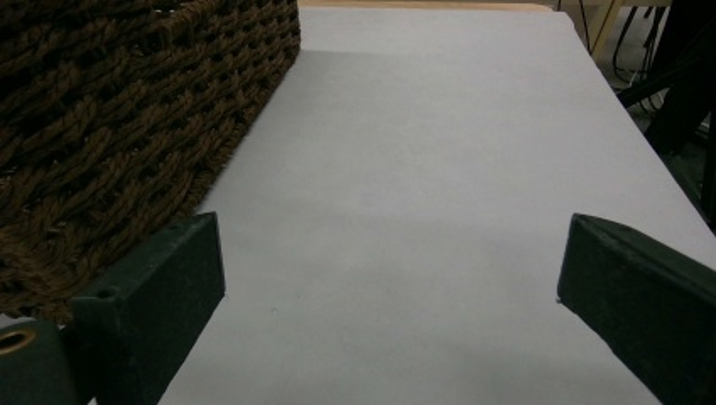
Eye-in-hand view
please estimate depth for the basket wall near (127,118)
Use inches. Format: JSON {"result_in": 6.2}
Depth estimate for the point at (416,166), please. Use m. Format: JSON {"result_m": 0.241}
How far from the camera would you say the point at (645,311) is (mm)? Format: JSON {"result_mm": 68}
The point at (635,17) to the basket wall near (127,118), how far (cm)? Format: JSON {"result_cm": 228.7}
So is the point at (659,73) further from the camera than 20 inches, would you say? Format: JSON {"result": true}
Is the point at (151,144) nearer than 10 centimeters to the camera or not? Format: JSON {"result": false}
